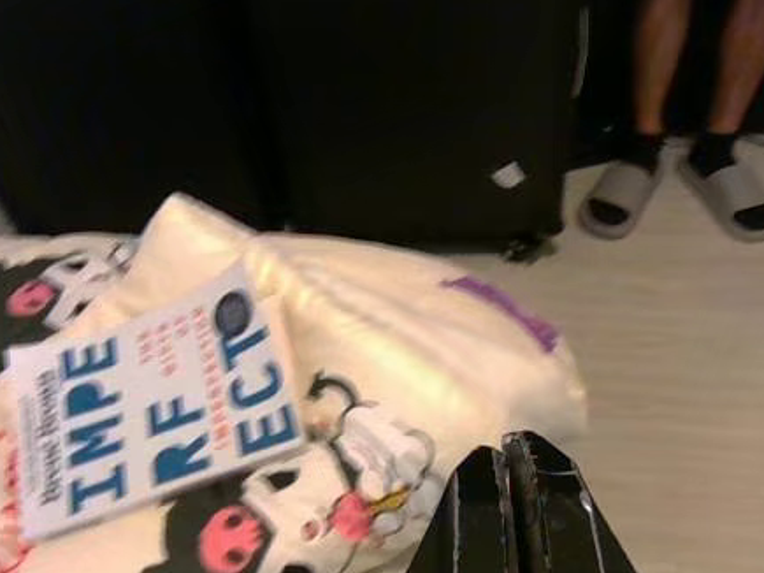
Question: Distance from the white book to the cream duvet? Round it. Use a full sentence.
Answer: Taking depth into account, the cream duvet and the white book are 19cm apart.

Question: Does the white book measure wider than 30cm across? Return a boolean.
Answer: false

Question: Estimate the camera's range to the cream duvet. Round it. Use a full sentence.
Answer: From where the picture was taken, the cream duvet is about 50cm away.

